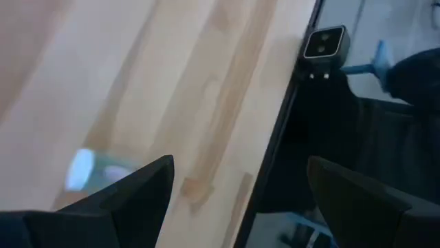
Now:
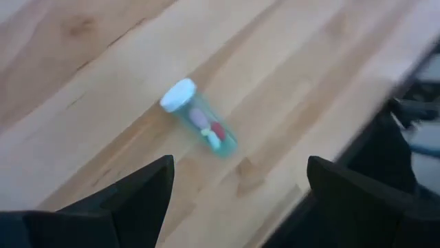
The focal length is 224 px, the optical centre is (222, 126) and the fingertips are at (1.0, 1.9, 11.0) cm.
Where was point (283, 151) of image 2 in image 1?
[219, 153]
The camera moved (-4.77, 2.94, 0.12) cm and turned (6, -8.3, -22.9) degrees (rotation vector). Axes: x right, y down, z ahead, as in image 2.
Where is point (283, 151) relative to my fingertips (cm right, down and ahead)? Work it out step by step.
Same point in image 1: (219, 153)
Lens distortion: small
Without the rotation = (219, 153) rotated by (-6, 8.3, 22.9) degrees = (236, 180)
Disparity in x = 236 − 283 = -47 px
Pixels from centre = 236 − 222 = 14 px
Depth = (focal length × move right − pixels from centre × move ahead) ÷ disparity = (224 × (-4.77) − 14 × 0.12) ÷ (-47) = (-1068.48 − 1.68) ÷ (-47) = -1070.16 ÷ (-47) = 22.8 cm
Right of the camera = (x − centre x) × depth ÷ focal length = (283 − 222) × 22.8 ÷ 224 = 6.2 cm
Down from the camera = (y − centre y) × depth ÷ focal length = (151 − 126) × 22.8 ÷ 224 = 2.5 cm
Offset = (right, down, depth) − fingertips = (6.2, 2.5, 22.8) − (1.0, 1.9, 11.0) = (5.2, 0.6, 11.8) cm
Would the fingertips close on that exact spot? no
